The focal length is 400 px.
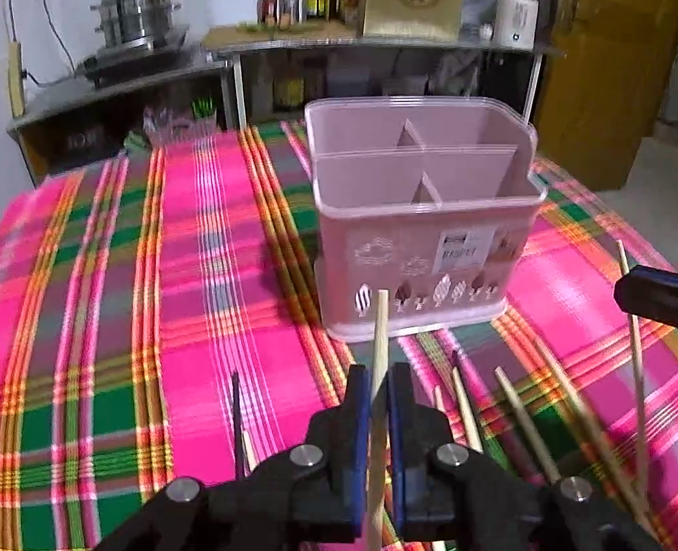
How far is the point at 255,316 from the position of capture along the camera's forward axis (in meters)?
0.306

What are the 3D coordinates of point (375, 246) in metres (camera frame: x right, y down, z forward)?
(0.022, -0.017, 0.235)

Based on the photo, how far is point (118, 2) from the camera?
844 millimetres

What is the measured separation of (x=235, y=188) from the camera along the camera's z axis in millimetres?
441

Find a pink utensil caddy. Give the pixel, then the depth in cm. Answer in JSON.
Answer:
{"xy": [421, 216], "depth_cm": 21.9}

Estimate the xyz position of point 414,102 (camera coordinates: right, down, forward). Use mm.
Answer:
(53, -126, 268)

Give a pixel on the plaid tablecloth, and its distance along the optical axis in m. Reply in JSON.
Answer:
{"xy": [122, 313], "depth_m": 0.305}

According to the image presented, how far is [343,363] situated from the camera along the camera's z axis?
27.2 cm

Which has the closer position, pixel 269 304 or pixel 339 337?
pixel 339 337

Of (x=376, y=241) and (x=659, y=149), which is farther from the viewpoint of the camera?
(x=659, y=149)

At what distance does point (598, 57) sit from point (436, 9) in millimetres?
802

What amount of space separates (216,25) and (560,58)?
1.301m

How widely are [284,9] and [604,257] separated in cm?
139.2

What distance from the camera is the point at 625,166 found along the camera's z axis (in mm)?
1695

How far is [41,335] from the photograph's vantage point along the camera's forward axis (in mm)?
286

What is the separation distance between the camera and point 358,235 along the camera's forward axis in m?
0.226

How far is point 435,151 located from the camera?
0.804ft

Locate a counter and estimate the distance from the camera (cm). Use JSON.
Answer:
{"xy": [317, 43], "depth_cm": 96.6}

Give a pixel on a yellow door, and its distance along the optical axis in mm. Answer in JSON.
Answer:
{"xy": [610, 21], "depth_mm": 1083}

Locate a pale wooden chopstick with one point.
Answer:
(380,326)

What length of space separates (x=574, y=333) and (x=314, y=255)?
0.232 metres
